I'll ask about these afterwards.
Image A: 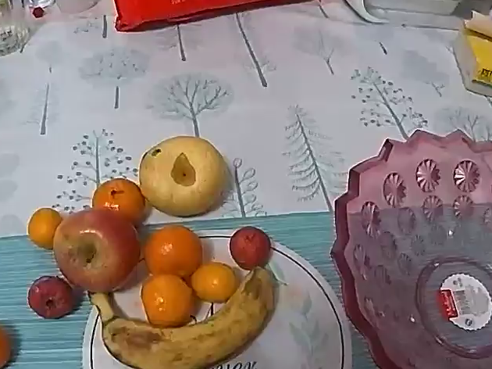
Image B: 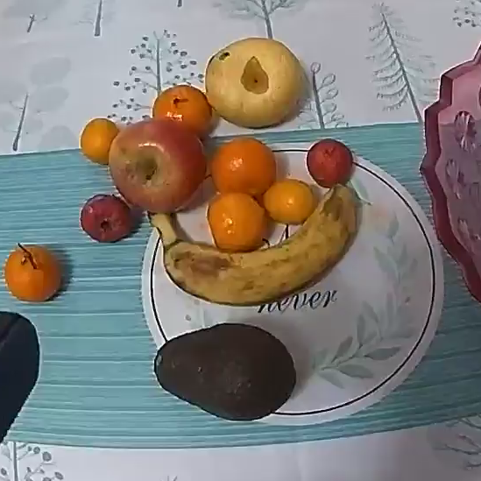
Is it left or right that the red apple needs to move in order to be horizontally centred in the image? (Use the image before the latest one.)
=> Right.
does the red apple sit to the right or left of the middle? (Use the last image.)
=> Left.
